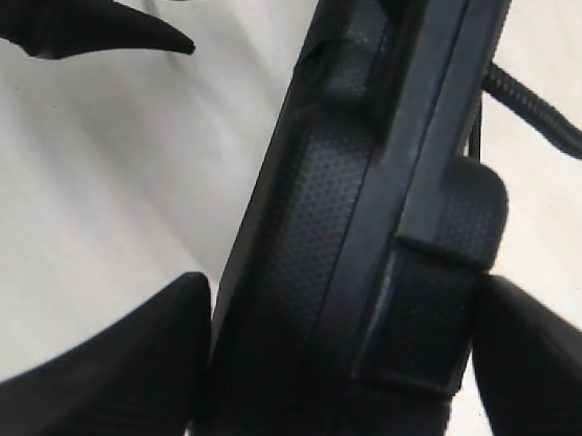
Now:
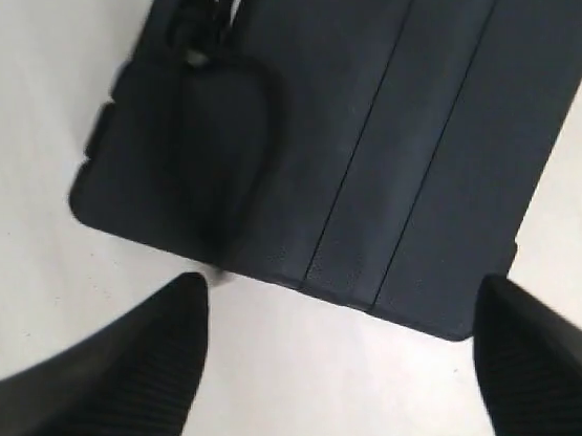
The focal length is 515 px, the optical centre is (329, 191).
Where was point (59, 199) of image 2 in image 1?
out of view
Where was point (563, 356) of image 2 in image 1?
on the gripper
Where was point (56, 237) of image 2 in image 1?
out of view
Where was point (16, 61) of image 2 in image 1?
out of view
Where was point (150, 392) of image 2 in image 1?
on the gripper
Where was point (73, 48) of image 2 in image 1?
out of view
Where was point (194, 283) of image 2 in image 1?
on the gripper
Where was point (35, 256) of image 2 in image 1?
out of view
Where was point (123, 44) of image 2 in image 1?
out of view
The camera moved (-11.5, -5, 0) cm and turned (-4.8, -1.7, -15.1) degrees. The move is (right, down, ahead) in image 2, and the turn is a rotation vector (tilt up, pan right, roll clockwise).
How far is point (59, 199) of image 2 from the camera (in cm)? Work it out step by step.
Same point in image 1: out of view, so can't triangulate
Estimated depth ≈ 29.4 cm
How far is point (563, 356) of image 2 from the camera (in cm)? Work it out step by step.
Same point in image 1: it moves with the camera, so can't triangulate
Estimated depth ≈ 8.0 cm
